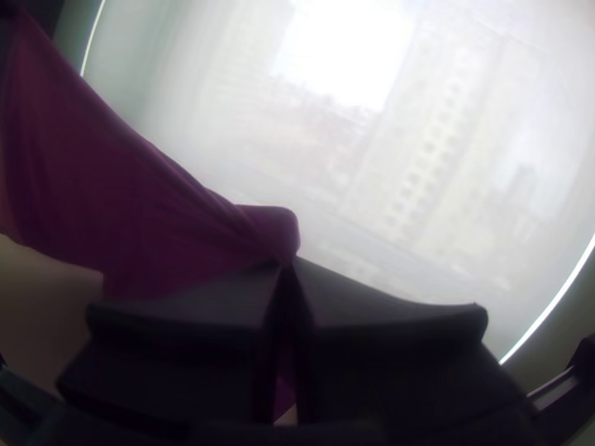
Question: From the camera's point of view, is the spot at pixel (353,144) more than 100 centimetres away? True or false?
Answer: false

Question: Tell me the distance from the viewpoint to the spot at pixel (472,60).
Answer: 0.445 metres

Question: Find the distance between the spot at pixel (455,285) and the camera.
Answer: 0.633 metres

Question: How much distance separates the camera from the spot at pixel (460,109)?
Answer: 0.494 metres

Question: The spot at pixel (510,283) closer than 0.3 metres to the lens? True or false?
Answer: false

